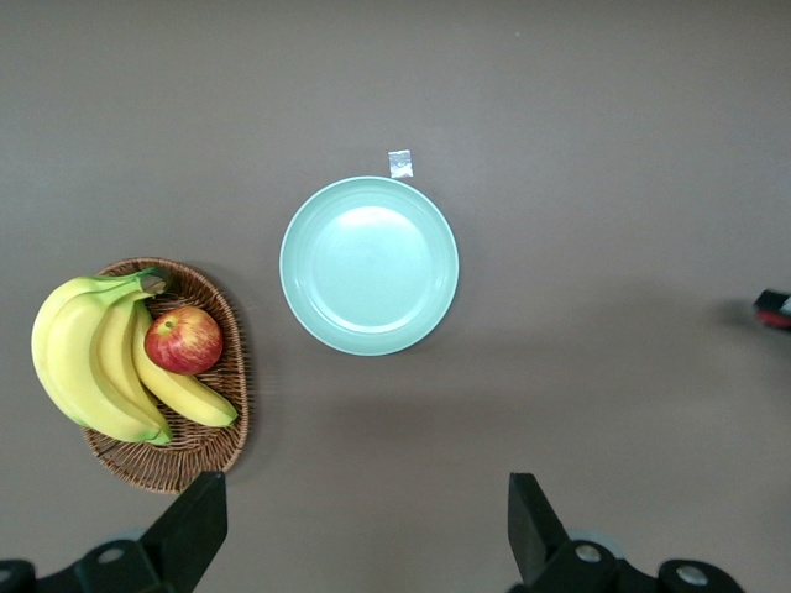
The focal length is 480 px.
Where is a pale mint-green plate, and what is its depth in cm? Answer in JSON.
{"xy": [368, 256], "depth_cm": 54.4}
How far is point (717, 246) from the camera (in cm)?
53.0
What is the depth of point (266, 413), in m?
0.581
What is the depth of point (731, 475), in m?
0.561
